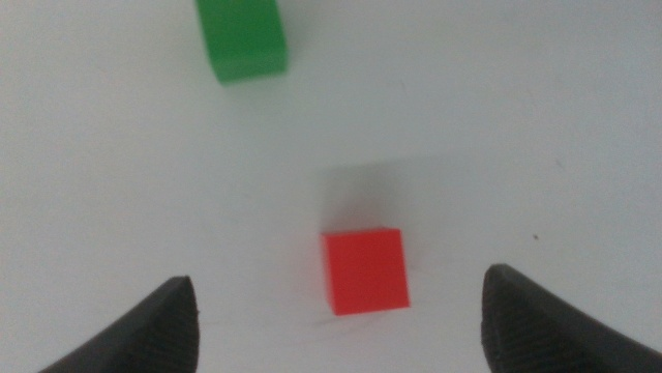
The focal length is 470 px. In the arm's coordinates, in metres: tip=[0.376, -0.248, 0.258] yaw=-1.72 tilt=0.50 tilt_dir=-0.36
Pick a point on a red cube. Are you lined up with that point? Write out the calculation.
Red cube: pixel (364, 255)
Where the gripper would land: (308, 261)
Gap right in the image ≈ 0.028 m
Gap up in the image ≈ 0.005 m
Image right, in the arm's axes = (cos(yaw), sin(yaw)) = (cos(-1.72), sin(-1.72)) = (-0.149, -0.989)
Image up, in the arm's axes = (-sin(yaw), cos(yaw)) = (0.989, -0.149)
Move = gap right · image right + gap up · image up = 0.028 · (-0.149, -0.989) + 0.005 · (0.989, -0.149) = (0.001, -0.028) m
Goal = tip + move = (0.376, -0.248) + (0.001, -0.028) = (0.377, -0.276) m
Distance to move = √(0.001² + (-0.028)²) = 0.028 m
Lined up (within 0.02 m)? 0.028 ≥ 0.02, so no
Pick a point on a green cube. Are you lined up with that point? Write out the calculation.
Green cube: pixel (242, 29)
Where the gripper would land: (308, 261)
Gap right in the image ≈ -0.038 m
Gap up in the image ≈ 0.144 m
Image right, in the arm's axes = (cos(yaw), sin(yaw)) = (cos(-1.72), sin(-1.72)) = (-0.149, -0.989)
Image up, in the arm's axes = (-sin(yaw), cos(yaw)) = (0.989, -0.149)
Move = gap right · image right + gap up · image up = -0.038 · (-0.149, -0.989) + 0.144 · (0.989, -0.149) = (0.148, 0.016) m
Goal = tip + move = (0.376, -0.248) + (0.148, 0.016) = (0.524, -0.232) m
Distance to move = √(0.148² + 0.016²) = 0.149 m
Lined up (within 0.02 m)? 0.149 ≥ 0.02, so no
